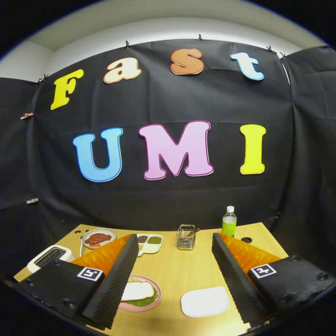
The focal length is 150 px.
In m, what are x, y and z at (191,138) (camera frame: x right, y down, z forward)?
(0.116, -0.177, 0.760)

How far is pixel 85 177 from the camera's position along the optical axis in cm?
83.6

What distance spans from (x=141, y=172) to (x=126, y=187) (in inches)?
5.27

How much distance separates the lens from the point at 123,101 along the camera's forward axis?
2.500 feet

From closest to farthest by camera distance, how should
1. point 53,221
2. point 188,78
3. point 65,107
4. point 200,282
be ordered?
point 200,282
point 188,78
point 65,107
point 53,221

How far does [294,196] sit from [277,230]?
1.075ft

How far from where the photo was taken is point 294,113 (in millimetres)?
688

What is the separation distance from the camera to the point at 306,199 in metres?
0.641

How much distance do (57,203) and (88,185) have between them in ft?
1.266

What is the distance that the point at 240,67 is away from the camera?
0.683 m

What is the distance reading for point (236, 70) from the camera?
69.1 cm

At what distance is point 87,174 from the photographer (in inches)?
32.68

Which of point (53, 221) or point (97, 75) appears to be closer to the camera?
point (97, 75)

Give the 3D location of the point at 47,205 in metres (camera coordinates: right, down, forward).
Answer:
(-0.936, 0.308, 0.864)

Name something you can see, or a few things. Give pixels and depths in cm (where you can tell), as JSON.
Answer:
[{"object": "white slot toaster", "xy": [50, 256]}, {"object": "white rounded-rectangle tray", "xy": [205, 301]}, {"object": "round pink plate", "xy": [153, 299]}, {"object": "white divided dish", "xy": [150, 243], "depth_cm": 65.9}, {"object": "small metal wire holder", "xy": [186, 237]}]

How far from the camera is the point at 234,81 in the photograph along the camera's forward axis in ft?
2.316

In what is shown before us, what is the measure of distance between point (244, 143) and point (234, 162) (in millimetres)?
129

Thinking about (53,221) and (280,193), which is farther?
(53,221)
